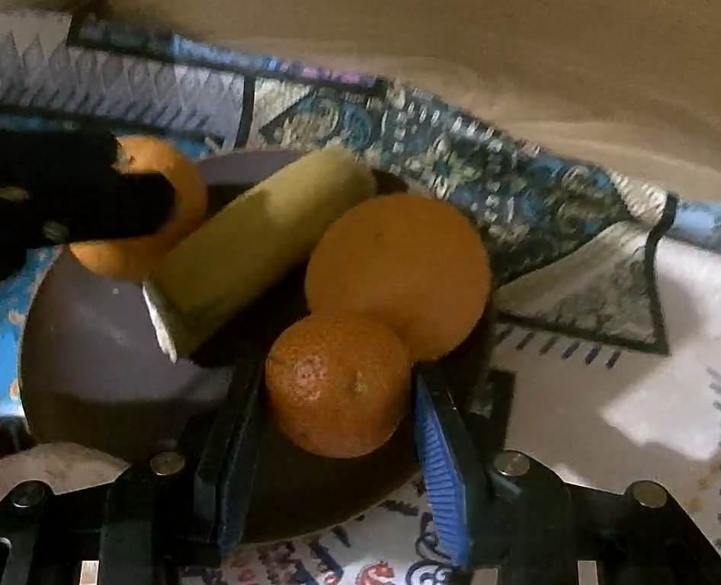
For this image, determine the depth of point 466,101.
231 mm, roughly.

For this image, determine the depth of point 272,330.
184 mm, roughly.

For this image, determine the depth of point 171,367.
173 mm, roughly.

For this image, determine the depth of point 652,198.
186 mm, roughly.

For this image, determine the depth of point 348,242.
151 mm, roughly.

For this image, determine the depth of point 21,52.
191 mm, roughly.

